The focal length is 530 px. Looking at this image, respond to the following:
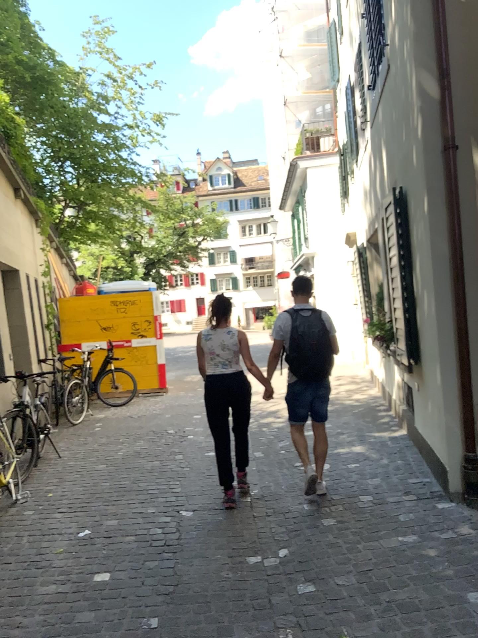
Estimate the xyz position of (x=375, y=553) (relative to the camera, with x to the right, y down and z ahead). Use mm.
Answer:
(806, 1398, 3168)

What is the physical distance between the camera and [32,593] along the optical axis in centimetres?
297

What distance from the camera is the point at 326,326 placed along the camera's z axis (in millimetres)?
4113

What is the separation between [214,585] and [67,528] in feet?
4.77

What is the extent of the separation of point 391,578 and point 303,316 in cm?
190

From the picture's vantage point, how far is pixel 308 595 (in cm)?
280

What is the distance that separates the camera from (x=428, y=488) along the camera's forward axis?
13.5 ft

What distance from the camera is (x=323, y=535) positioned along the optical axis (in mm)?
3500

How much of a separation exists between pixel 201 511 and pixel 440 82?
355cm

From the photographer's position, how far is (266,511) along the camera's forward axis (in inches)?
160

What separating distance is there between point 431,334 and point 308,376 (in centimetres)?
96

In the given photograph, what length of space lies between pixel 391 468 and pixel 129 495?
2.26 meters

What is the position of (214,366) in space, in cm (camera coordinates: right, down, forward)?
(-21, 40, 432)

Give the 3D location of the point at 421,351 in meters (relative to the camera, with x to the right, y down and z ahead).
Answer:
(1.48, 0.28, 4.38)

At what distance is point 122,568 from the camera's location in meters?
3.22

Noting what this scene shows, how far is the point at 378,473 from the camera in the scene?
4.56 meters

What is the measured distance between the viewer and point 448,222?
3639 millimetres

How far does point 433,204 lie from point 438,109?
64cm
